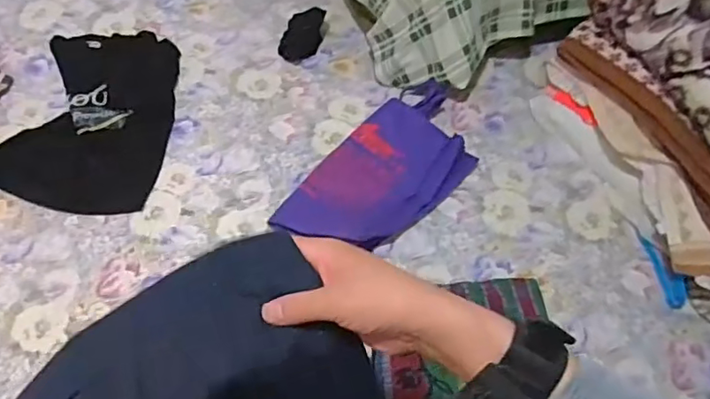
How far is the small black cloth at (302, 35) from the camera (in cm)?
132.1
